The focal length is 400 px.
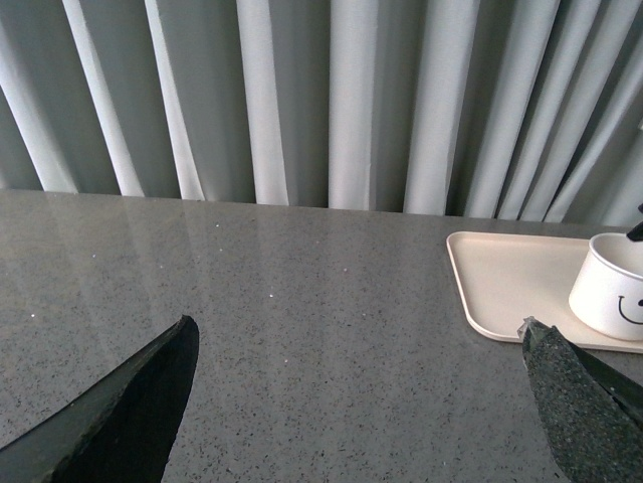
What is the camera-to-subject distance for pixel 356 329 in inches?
17.26

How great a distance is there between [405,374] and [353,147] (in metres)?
0.367

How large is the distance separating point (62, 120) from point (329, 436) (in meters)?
0.677

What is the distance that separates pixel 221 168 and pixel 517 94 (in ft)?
1.551

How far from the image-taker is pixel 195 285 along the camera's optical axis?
19.95 inches

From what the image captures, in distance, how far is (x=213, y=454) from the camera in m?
0.313

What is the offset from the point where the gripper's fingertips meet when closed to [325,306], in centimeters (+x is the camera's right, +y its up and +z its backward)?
(-0.4, -4.8, -37.1)

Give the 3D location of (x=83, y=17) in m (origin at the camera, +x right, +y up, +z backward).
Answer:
(-0.324, 0.314, -0.544)

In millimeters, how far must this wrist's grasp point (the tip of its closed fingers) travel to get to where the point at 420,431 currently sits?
276

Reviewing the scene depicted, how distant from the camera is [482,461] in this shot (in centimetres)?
31.3

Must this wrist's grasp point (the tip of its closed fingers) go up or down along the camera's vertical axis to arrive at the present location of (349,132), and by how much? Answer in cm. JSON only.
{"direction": "up", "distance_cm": 19.6}

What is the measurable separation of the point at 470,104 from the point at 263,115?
0.313m

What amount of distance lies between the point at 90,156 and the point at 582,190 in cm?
84.5

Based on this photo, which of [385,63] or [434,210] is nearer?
[385,63]

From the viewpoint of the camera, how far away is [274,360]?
39.8cm

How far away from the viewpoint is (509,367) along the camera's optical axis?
393 mm

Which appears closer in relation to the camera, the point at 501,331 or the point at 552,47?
the point at 501,331

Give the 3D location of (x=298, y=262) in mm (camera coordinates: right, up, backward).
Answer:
(-30, -20, -555)

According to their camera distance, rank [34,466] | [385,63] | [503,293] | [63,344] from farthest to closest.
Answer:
[385,63] > [503,293] > [63,344] > [34,466]

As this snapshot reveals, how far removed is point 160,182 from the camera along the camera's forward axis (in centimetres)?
73.1

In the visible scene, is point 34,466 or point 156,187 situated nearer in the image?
point 34,466

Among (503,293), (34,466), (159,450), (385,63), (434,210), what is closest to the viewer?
(34,466)

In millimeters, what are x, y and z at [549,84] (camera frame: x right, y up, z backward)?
(308, 220, -536)

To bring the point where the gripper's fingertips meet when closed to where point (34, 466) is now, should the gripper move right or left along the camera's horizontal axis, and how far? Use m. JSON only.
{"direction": "left", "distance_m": 0.050}

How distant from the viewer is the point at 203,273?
1.736 feet

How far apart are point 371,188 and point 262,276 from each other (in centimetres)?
25.2

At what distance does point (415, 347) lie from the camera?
415mm
